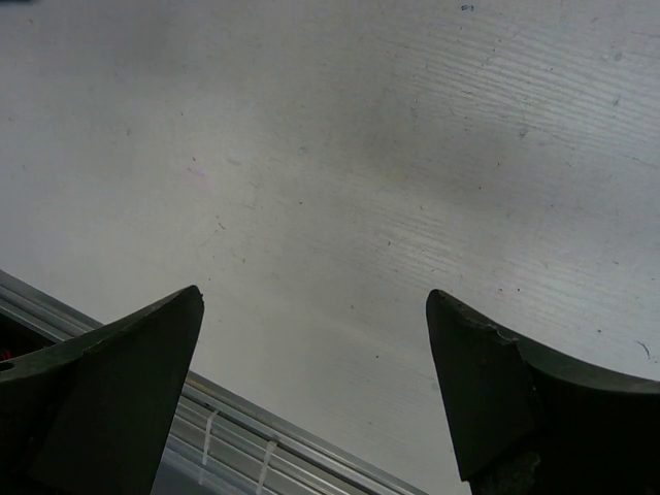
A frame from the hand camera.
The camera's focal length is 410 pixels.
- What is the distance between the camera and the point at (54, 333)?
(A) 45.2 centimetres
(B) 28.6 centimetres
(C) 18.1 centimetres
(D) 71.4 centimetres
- (A) 45.2 centimetres
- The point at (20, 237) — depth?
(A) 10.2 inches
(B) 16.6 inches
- (B) 16.6 inches
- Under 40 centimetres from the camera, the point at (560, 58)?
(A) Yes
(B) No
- (A) Yes
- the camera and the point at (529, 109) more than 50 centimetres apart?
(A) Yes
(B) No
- (B) No
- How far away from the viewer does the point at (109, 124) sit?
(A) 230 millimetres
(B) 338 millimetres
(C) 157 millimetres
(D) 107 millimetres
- (B) 338 millimetres
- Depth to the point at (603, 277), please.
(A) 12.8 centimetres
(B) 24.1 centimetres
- (B) 24.1 centimetres
